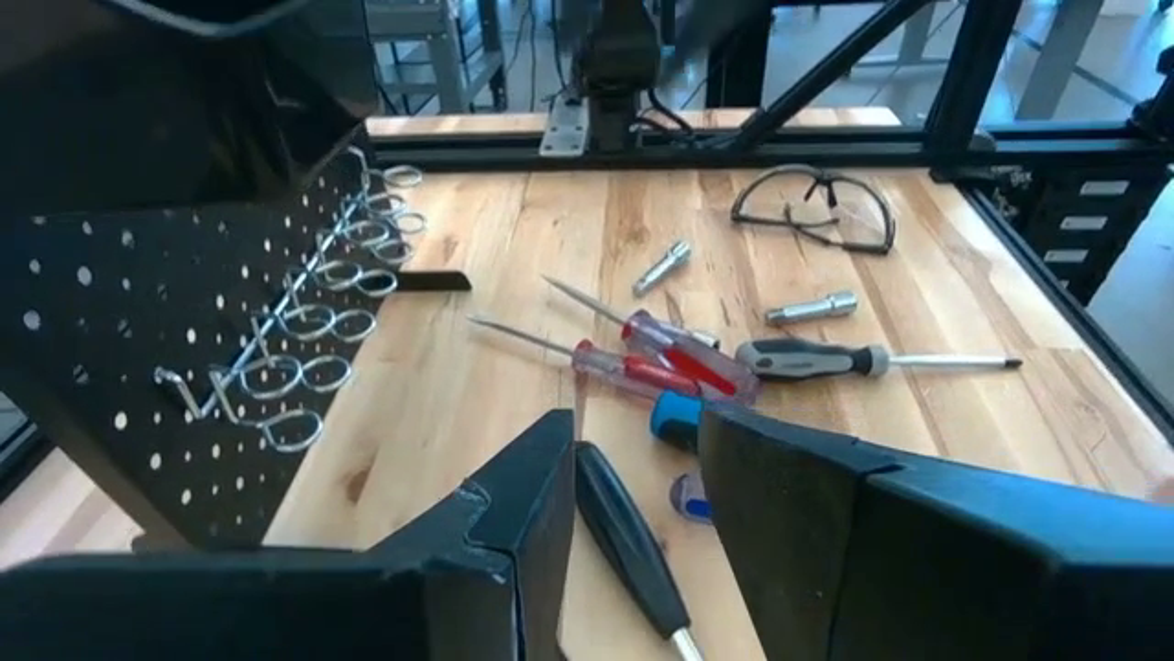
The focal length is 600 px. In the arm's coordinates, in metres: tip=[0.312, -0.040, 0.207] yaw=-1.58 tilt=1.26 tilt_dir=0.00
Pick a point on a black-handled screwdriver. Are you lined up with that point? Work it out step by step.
Black-handled screwdriver: at (613, 520)
Spot straight below the gripper: below the picture
Error right in the picture ≈ -0.008 m
Error up in the picture ≈ 0.117 m
Picture right, in the arm's axes = (cos(yaw), sin(yaw)) = (cos(-1.58), sin(-1.58)) = (-0.009, -1.000)
Picture up, in the arm's axes = (-sin(yaw), cos(yaw)) = (1.000, -0.009)
Move = error right * picture right + error up * picture up = -0.008 * (-0.009, -1.000) + 0.117 * (1.000, -0.009) = (0.117, 0.007) m
Target = tip + move = (0.312, -0.040) + (0.117, 0.007) = (0.429, -0.033) m
Distance to move = sqrt(0.117^2 + 0.007^2) = 0.117 m
Lined up (within 0.02 m)? 0.117 >= 0.02, so no
